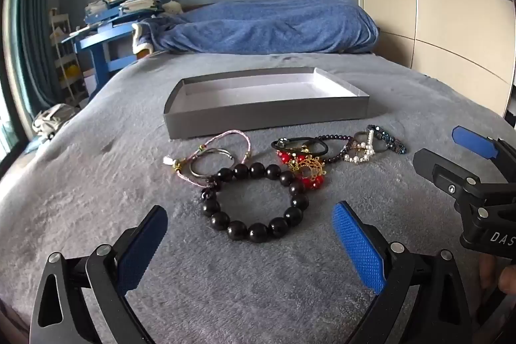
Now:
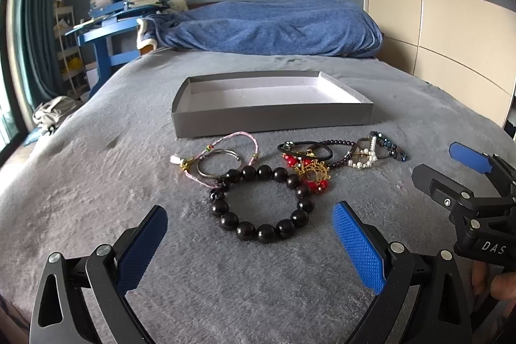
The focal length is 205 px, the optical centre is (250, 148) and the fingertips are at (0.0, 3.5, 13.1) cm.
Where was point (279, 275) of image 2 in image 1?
[271, 275]
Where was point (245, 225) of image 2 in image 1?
[236, 224]
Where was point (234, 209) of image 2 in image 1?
[225, 208]
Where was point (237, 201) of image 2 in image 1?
[229, 200]
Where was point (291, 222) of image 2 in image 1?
[284, 220]
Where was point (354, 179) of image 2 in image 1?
[351, 174]
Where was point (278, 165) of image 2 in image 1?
[271, 162]
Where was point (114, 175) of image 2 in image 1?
[108, 178]
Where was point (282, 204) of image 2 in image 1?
[275, 202]
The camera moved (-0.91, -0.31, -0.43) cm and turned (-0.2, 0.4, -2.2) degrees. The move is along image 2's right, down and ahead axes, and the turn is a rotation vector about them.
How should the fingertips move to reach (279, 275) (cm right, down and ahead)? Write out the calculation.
Match in image 1: (271, 275)
Lens distortion: too large to triangulate
Depth: about 11.2 cm
Right of the camera: about 1.8 cm
Down from the camera: about 8.1 cm
From the fingertips = (right, down, depth) - fingertips = (1.8, 8.1, 11.2) - (0.0, 3.5, 13.1) = (1.8, 4.6, -1.9) cm
Is that point where the fingertips would close? no
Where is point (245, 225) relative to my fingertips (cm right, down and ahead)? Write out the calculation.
Match in image 1: (236, 224)
Lens distortion: too large to triangulate
Depth: about 13.7 cm
Right of the camera: about -0.3 cm
Down from the camera: about 5.4 cm
From the fingertips = (right, down, depth) - fingertips = (-0.3, 5.4, 13.7) - (0.0, 3.5, 13.1) = (-0.3, 1.9, 0.6) cm
Is that point where the fingertips would close? no
